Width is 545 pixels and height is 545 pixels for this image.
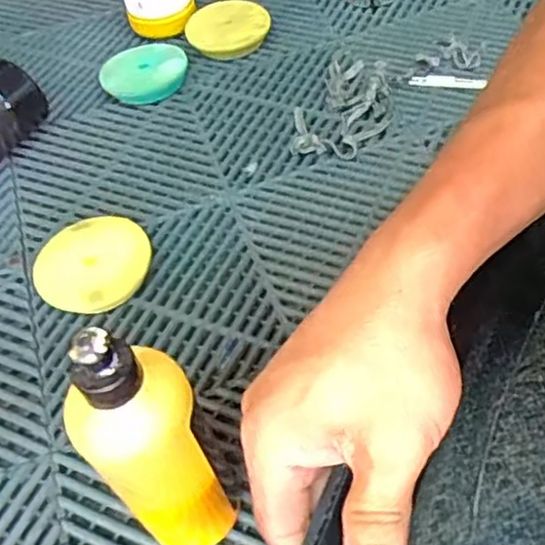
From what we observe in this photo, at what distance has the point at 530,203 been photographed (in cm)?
27.7

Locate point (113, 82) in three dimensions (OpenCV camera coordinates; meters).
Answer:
(-0.173, -0.210, 0.763)

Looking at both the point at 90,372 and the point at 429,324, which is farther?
the point at 90,372

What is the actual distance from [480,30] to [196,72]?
32.9 cm

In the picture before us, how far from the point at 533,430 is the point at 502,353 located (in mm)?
40

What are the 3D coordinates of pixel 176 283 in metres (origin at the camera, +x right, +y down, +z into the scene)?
(-0.083, 0.009, 0.615)

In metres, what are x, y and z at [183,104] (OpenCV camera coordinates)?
(-0.096, -0.184, 0.754)

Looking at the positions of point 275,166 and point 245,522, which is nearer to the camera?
point 245,522

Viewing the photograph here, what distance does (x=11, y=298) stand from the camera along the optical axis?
627mm

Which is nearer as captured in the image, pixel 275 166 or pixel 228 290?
pixel 228 290

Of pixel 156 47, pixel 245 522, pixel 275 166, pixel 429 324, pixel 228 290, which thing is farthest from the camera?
pixel 156 47

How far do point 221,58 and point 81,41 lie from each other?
0.188 metres

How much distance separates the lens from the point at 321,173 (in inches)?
26.36

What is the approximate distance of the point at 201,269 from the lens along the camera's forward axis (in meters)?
0.620

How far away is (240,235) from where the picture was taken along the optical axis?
0.637 m

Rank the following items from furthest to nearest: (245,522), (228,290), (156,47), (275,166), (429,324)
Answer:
1. (156,47)
2. (275,166)
3. (228,290)
4. (245,522)
5. (429,324)

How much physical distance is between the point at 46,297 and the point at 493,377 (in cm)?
39.5

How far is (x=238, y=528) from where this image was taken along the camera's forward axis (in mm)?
473

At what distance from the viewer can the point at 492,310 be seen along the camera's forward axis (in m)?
0.333

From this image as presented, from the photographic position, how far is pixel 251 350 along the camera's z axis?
1.832ft

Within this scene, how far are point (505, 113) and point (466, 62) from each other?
503 millimetres

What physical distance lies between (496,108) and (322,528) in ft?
0.613

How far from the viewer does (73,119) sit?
0.768m
